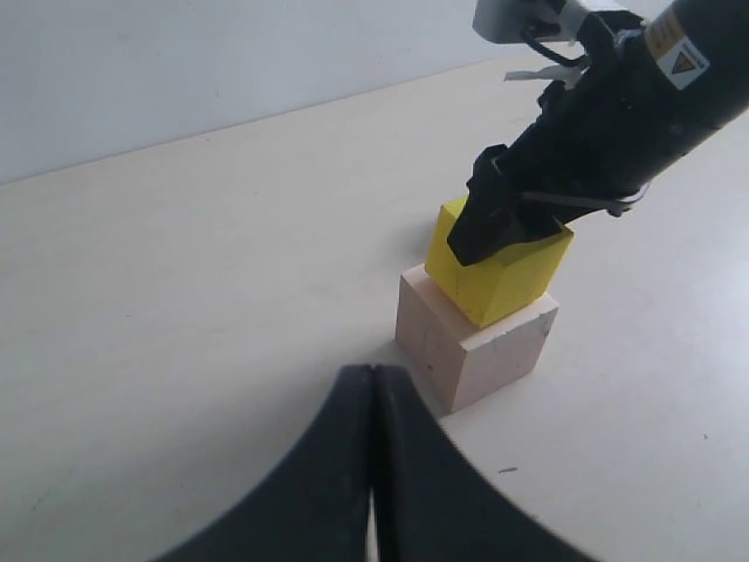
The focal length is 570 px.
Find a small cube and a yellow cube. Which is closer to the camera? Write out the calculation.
Small cube: at (469, 362), depth ≈ 38.0 cm
Yellow cube: at (489, 289), depth ≈ 34.3 cm
Depths: 34.3 < 38.0
Closer: yellow cube
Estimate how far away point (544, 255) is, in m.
0.344
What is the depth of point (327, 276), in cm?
51.3
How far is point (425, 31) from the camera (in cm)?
73.3
